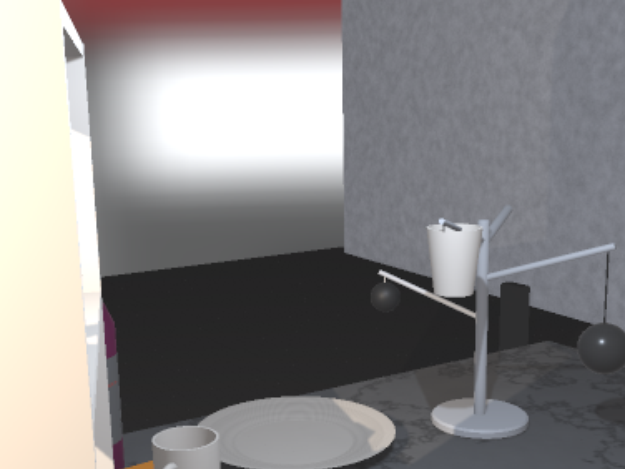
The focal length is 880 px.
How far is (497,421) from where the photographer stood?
1191mm

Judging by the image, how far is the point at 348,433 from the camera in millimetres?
1184

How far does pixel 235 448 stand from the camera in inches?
44.67

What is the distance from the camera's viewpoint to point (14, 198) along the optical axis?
0.494 meters

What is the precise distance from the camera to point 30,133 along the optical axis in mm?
491
